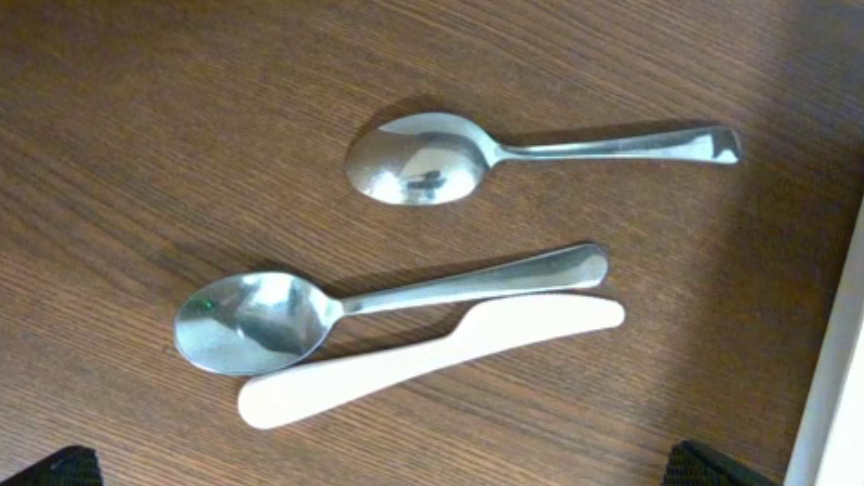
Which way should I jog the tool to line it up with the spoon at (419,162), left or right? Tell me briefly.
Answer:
Right, I think.
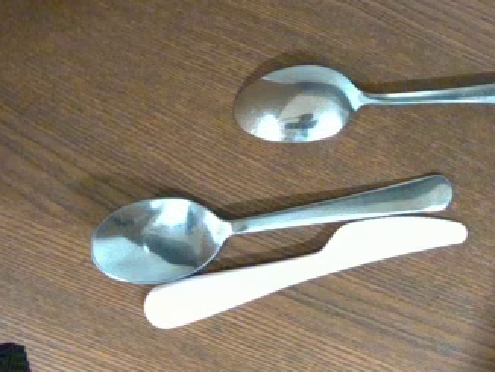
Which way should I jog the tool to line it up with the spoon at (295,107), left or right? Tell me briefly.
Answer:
Right, I think.
